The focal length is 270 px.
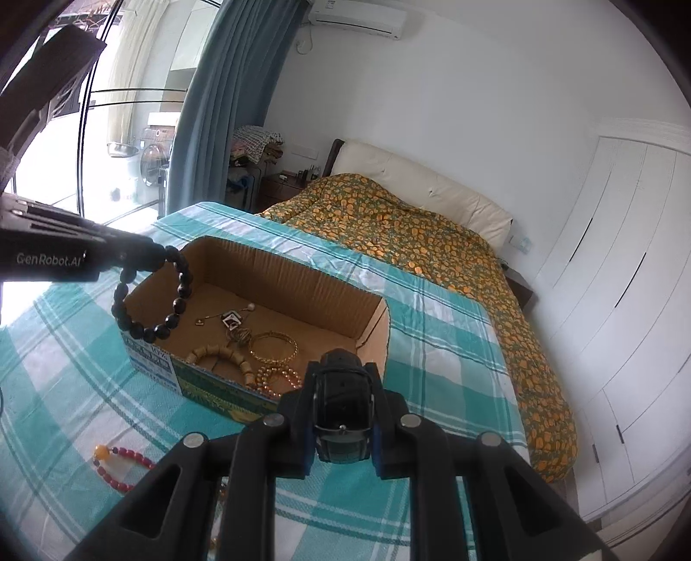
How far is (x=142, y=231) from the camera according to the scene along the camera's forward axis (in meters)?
0.47

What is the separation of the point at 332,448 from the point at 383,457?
29 millimetres

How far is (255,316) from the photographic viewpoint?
1.266 feet

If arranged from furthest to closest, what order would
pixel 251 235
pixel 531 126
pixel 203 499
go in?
pixel 531 126, pixel 251 235, pixel 203 499

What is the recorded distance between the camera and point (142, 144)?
1.71 meters

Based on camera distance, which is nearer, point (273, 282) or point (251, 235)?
point (273, 282)

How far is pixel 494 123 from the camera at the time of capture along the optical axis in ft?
5.49

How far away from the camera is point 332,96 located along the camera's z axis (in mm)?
1895

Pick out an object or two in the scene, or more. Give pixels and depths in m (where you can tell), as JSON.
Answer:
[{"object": "gold bangle", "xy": [274, 348]}, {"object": "black wristwatch", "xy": [343, 405], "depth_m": 0.088}, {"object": "red bead bracelet", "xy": [121, 466]}, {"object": "wooden bead bracelet", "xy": [225, 354]}, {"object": "open cardboard box", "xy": [371, 336]}, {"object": "black bead bracelet", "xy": [150, 302]}]

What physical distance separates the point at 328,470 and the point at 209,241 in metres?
0.34

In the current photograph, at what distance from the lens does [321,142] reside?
2154 mm

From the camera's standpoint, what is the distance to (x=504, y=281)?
177.3 cm

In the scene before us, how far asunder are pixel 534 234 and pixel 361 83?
2175mm

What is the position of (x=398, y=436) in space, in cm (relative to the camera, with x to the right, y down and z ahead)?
(1.8, 4.2, 7.2)

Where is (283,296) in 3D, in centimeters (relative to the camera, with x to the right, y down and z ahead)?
(-8.4, -0.3, 39.0)

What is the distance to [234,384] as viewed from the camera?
20.6 cm

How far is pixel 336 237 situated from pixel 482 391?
120.8 cm

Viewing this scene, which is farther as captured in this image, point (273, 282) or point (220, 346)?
point (273, 282)
